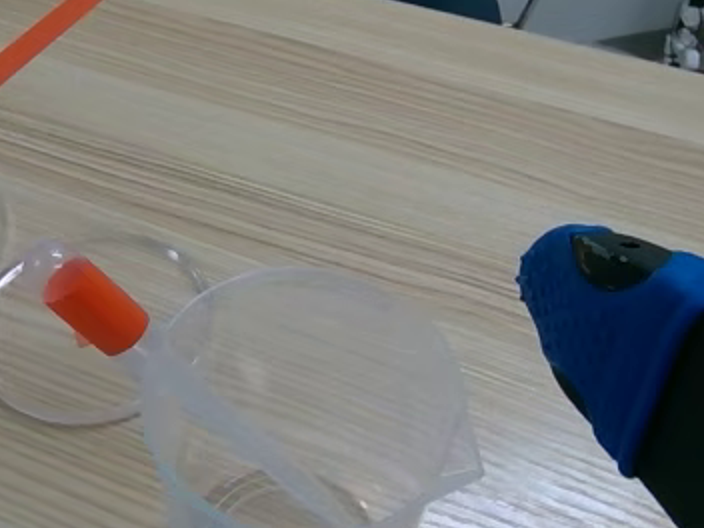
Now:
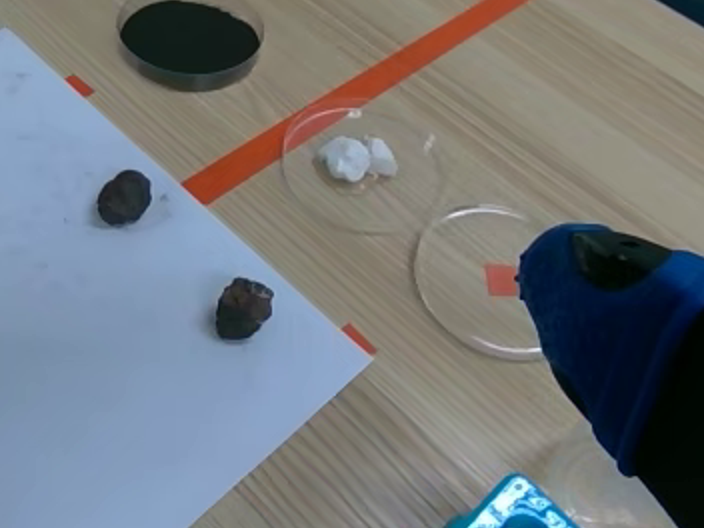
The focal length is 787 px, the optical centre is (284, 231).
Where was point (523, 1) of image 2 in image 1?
[93, 4]
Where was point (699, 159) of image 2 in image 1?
[314, 108]
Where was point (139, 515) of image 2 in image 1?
out of view
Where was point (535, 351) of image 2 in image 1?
[147, 397]
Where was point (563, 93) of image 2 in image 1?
[149, 86]
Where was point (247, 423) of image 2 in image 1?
out of view
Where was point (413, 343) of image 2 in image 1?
out of view
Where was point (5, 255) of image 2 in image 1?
out of view
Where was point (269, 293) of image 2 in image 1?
out of view
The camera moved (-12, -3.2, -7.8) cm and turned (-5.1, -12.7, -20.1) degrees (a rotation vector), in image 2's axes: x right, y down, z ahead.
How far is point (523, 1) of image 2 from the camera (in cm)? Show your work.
Match in image 1: (93, 4)
Lens distortion: small
Corrected for the turn = (93, 4) rotated by (5.1, 12.7, 20.1) degrees = (367, -91)
Shift in x = 367 - 523 = -156 px
Pixels from centre = 367 - 284 = 83 px
Depth = (focal length * move right - pixels from centre * move ahead) / shift = (787 * (-12) - 83 * (-7.8)) / (-156) = (-9444 - (-647.4)) / (-156) = -8796.6 / (-156) = 56.4 cm
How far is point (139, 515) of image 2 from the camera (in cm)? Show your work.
Match in image 1: out of view, so can't triangulate
Depth ≈ 30.6 cm
